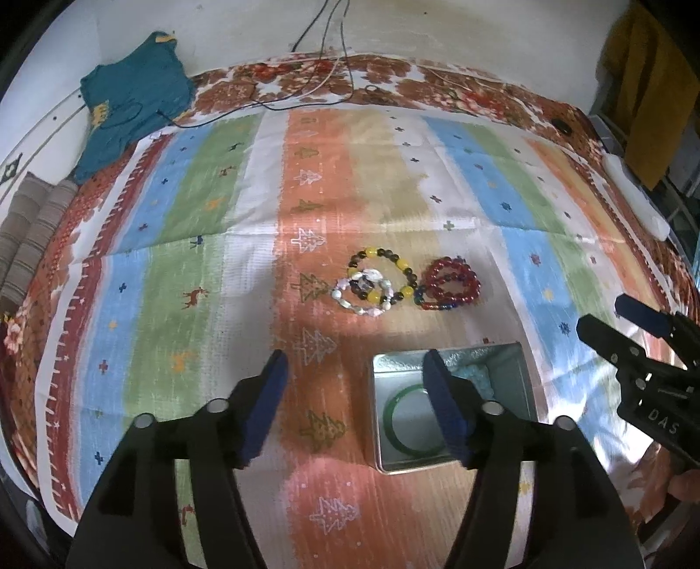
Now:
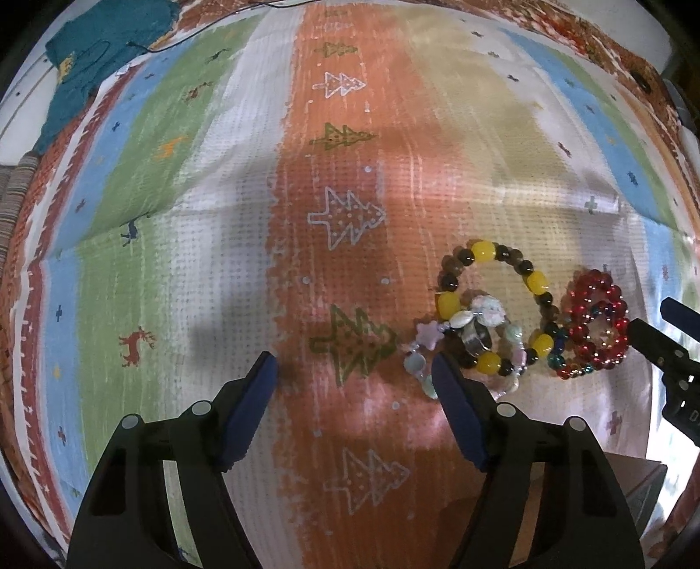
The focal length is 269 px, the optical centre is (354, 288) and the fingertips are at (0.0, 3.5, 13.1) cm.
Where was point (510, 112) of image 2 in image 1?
[403, 183]
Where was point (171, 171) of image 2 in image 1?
[218, 216]
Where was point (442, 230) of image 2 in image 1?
[352, 245]
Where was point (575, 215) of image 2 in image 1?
[435, 232]
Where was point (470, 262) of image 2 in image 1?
[364, 257]
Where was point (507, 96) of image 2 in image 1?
[404, 174]
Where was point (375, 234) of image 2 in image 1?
[320, 247]
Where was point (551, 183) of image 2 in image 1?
[417, 218]
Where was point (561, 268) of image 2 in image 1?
[421, 258]
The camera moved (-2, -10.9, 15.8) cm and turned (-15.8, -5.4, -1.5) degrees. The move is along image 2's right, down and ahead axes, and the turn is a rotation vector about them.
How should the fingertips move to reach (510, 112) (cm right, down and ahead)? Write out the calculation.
Match in image 1: (403, 183)
Lens distortion: too large to triangulate
Estimated depth: about 16.9 cm
Right of the camera: about 13.7 cm
Down from the camera: about -15.5 cm
Offset = (right, down, depth) - fingertips = (13.7, -15.5, 16.9) - (0.0, 3.5, 13.1) = (13.7, -19.0, 3.8) cm
Would the fingertips close on that exact spot? no
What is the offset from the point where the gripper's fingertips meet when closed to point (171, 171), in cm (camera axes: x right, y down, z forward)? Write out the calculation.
Match in image 1: (218, 216)
Lens distortion: too large to triangulate
Estimated depth: about 15.2 cm
Right of the camera: about -13.6 cm
Down from the camera: about -8.7 cm
Offset = (right, down, depth) - fingertips = (-13.6, -8.7, 15.2) - (0.0, 3.5, 13.1) = (-13.6, -12.2, 2.1) cm
Would the fingertips close on that exact spot? no
